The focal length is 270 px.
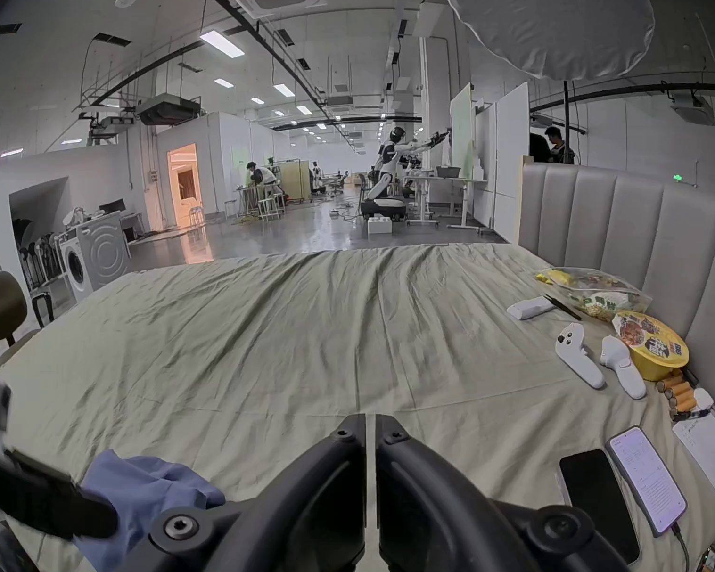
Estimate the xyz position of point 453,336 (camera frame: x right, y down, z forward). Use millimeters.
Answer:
(176, 91, 462)

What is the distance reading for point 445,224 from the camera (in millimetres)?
3926

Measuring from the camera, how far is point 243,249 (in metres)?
3.605

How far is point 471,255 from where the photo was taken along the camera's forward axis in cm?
89.6

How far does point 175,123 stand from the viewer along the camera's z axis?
530.9 cm

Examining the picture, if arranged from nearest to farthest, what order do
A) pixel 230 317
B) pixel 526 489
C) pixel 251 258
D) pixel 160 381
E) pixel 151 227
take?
pixel 526 489
pixel 160 381
pixel 230 317
pixel 251 258
pixel 151 227

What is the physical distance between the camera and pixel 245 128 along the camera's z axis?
6.568 meters

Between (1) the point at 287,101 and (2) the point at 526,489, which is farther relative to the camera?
(1) the point at 287,101

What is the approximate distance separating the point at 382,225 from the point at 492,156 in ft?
5.780

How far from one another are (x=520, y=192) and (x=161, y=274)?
5.022 feet

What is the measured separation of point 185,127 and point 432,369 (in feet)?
27.524

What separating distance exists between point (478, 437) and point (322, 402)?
0.209 meters

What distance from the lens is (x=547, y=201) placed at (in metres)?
0.735

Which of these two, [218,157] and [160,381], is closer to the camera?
[160,381]

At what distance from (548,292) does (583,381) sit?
1.118 feet

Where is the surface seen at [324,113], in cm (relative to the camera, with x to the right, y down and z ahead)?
(-95.9, -477.2, 644.3)

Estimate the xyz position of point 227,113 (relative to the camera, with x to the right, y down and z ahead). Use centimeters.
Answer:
(-367.4, -488.7, 600.7)

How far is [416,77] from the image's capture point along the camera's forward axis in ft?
17.885

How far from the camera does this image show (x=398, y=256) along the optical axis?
2.990ft

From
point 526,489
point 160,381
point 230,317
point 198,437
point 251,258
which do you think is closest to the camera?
point 526,489

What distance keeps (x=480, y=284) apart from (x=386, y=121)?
715.5 centimetres

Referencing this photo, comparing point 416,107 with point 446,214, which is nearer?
point 446,214

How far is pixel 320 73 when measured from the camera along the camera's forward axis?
610.9 cm
